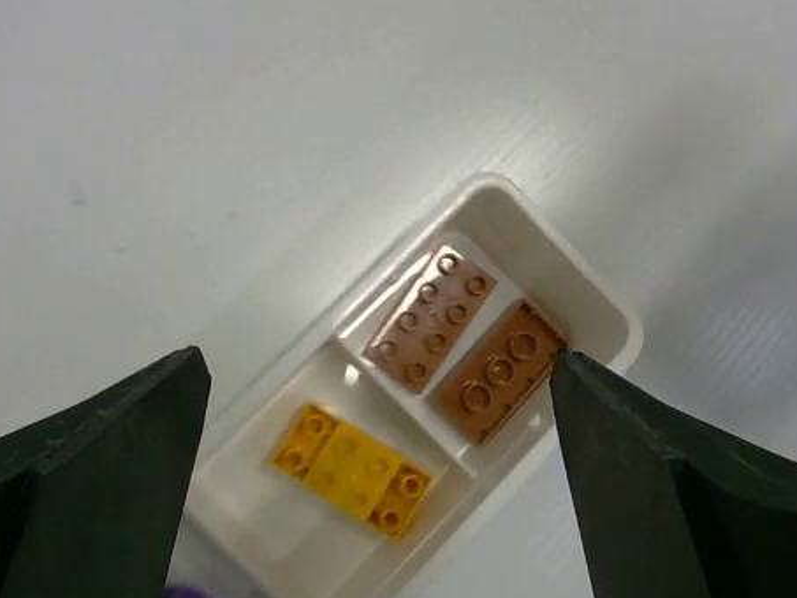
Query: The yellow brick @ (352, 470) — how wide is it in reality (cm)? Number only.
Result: 3.2
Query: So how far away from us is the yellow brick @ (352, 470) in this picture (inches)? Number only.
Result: 11.3
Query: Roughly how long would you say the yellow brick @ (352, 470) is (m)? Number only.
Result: 0.063
